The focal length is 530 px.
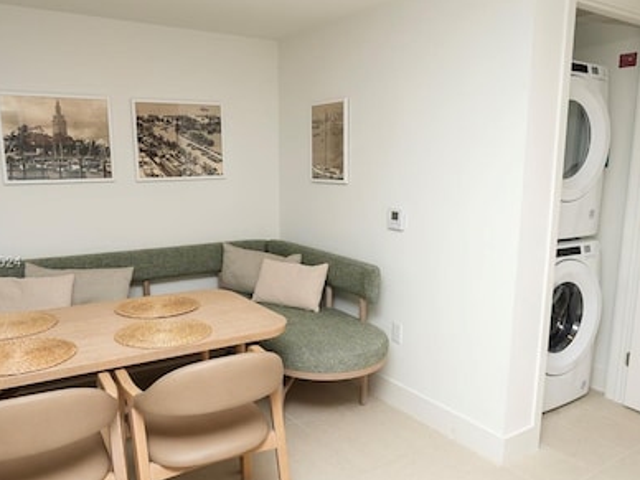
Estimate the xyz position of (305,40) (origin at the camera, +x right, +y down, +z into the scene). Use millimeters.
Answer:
(-91, -1354, 3708)

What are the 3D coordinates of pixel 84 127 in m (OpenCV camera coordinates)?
(-1.46, -0.69, 3.42)

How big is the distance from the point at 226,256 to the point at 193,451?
2.06 meters

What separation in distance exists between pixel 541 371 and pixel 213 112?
2735mm

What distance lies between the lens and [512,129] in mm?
2345

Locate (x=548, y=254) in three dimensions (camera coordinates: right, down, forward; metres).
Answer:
(1.08, 0.07, 2.49)

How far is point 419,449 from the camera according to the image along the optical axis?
266 centimetres

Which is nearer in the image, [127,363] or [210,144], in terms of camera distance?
[127,363]

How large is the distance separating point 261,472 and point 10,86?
258 cm

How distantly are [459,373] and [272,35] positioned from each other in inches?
104

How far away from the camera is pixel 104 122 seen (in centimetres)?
348

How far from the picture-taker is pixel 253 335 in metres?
2.20

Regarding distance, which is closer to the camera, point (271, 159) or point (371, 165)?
point (371, 165)

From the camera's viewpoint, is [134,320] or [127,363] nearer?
[127,363]

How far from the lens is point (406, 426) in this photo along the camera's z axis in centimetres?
290

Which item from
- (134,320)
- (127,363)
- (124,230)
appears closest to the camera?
(127,363)

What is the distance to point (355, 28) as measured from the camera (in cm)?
323

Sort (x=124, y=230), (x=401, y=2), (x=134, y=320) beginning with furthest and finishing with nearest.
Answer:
(x=124, y=230) → (x=401, y=2) → (x=134, y=320)

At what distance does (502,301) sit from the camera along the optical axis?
2457 millimetres

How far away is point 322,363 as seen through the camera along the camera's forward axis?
2785 millimetres

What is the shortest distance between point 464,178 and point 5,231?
2.67 metres

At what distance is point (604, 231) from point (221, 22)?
2718mm

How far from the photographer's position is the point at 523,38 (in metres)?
2.26
